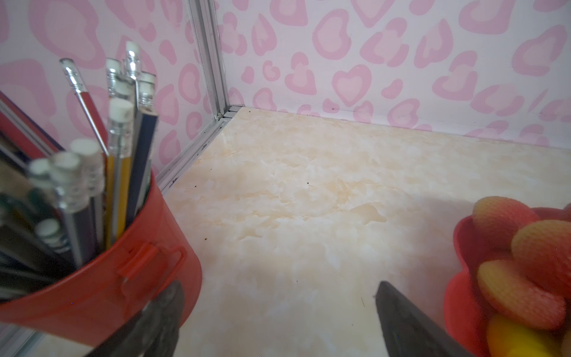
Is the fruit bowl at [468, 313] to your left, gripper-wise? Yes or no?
No.

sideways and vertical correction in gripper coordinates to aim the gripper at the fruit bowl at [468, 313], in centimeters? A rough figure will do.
14 right / 6 down

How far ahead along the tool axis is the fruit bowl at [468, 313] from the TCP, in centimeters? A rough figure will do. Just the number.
3

